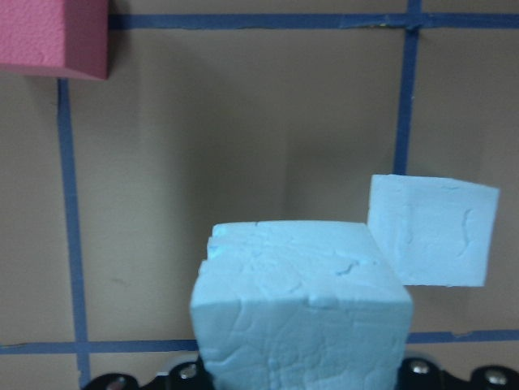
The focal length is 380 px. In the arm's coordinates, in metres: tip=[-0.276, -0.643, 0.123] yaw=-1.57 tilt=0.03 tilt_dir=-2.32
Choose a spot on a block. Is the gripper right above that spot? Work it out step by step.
Block: at (431, 223)
Spot straight below the gripper: (275, 250)
Offset right in the image ≈ 0.090 m
Offset up in the image ≈ 0.031 m
Image right, in the arm's axes = (cos(yaw), sin(yaw)) = (cos(-1.57), sin(-1.57)) = (0.001, -1.000)
Image up, in the arm's axes = (-sin(yaw), cos(yaw)) = (1.000, 0.001)
Move = offset right * image right + offset up * image up = 0.090 * (0.001, -1.000) + 0.031 * (1.000, 0.001) = (0.031, -0.090) m
New position = tip + move = (-0.276, -0.643) + (0.031, -0.090) = (-0.245, -0.733) m
Length of the move = sqrt(0.031^2 + (-0.090)^2) = 0.095 m
Lined up (within 0.02 m)? 0.095 >= 0.02, so no
